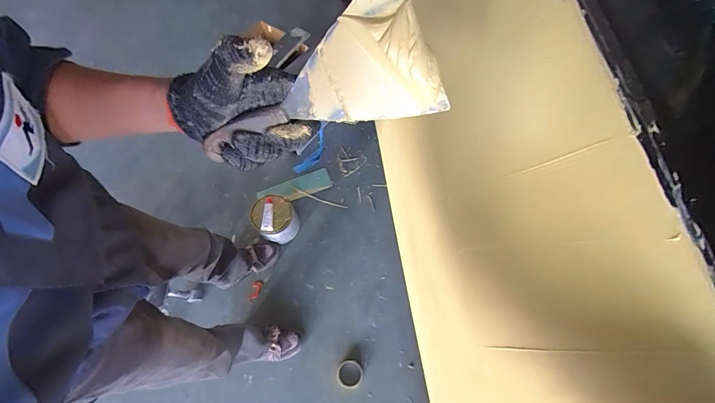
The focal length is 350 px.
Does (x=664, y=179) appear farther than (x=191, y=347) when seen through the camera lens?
No

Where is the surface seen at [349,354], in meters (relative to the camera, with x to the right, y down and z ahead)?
(-0.029, 0.540, 1.222)

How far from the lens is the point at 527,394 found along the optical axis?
316mm

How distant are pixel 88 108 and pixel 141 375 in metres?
0.47

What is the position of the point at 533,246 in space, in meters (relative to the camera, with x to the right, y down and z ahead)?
(0.161, 0.041, 0.318)

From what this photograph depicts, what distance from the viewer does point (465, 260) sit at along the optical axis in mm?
391

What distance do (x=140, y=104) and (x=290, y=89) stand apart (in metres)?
0.15

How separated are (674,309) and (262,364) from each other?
4.013 ft

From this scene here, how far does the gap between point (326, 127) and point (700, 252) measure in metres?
1.51

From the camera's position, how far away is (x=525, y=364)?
0.32 m

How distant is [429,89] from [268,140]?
144 millimetres

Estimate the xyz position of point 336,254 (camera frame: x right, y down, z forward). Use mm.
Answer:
(-81, 207, 1367)

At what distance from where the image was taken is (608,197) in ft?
0.85

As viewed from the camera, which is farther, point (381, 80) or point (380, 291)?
point (380, 291)

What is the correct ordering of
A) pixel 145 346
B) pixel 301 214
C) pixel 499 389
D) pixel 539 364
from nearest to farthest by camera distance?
pixel 539 364, pixel 499 389, pixel 145 346, pixel 301 214

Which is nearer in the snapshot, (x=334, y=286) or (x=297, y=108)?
(x=297, y=108)

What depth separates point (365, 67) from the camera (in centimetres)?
28.2

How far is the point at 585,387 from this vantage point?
0.27m

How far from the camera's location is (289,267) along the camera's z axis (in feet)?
4.42

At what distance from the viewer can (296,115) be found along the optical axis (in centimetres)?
30.9

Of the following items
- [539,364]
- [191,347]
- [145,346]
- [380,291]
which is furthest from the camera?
[380,291]

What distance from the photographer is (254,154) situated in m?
0.31

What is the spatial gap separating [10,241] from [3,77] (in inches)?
4.64
